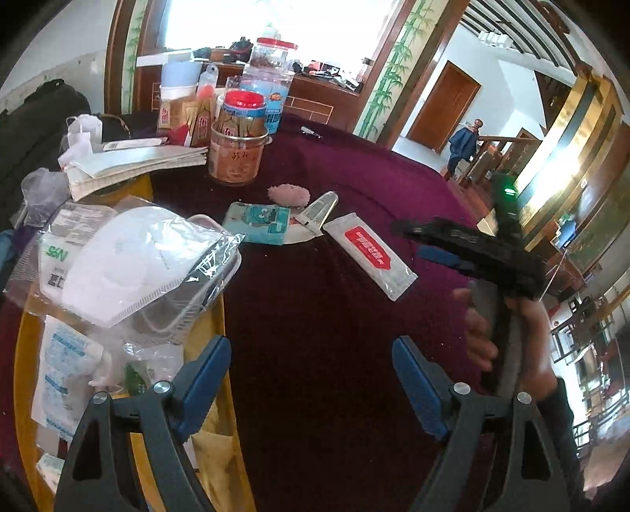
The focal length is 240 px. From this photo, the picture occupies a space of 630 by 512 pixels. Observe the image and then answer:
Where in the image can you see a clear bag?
(130, 256)

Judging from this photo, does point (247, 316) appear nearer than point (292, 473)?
No

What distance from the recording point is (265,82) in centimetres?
34.0

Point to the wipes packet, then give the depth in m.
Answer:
[370, 256], 0.318 m

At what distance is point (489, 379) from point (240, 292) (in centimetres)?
25.9

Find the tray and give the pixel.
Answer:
[24,343]

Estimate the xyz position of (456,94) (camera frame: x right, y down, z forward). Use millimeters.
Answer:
(2710, -3307, 3007)

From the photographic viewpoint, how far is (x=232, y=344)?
0.198 meters

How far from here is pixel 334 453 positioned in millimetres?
162

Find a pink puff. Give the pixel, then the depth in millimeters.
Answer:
[288,195], 319 millimeters

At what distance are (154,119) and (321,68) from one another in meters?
0.877

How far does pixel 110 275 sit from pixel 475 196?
339.2 centimetres

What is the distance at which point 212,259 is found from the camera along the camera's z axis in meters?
0.155

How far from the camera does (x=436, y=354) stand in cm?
26.0

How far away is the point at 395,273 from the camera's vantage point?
1.047 ft

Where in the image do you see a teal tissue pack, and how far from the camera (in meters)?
[258,223], 0.270 meters

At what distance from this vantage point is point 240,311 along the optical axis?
0.724 ft

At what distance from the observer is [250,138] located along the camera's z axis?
283mm

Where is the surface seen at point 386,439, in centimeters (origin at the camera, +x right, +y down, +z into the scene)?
(7.1, 15.9, 18.0)

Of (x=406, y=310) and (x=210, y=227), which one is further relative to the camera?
(x=406, y=310)

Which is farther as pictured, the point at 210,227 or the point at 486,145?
the point at 486,145

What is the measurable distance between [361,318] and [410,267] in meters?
0.142
